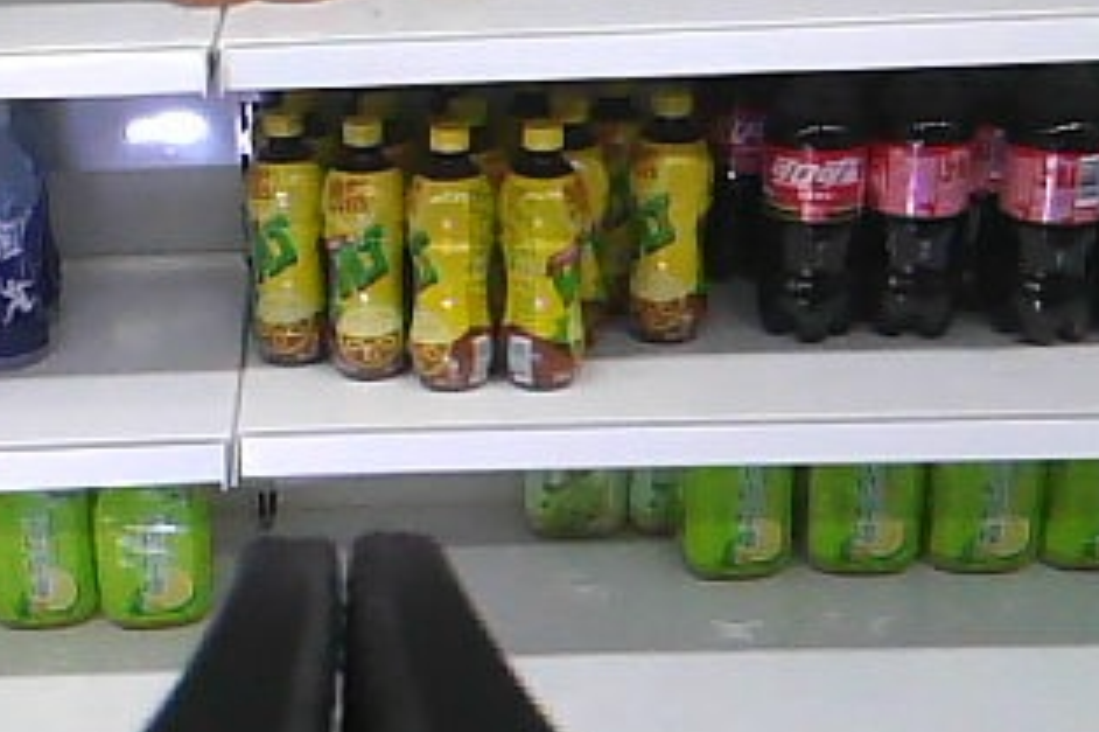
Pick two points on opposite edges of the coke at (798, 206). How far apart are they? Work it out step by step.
True span ≈ 7.2 cm
Opposite edges: (765, 205), (859, 210)
Apparent span = √((859 - 765)² + (210 - 205)²) = 94 px
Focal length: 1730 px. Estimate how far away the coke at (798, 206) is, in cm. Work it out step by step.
Distance = focal length · true span / apparent span = 1730 · 7.2 / 94 = 132.5 cm
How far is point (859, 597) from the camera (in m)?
1.493
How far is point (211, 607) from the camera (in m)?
1.520
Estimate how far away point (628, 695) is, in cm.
138.1
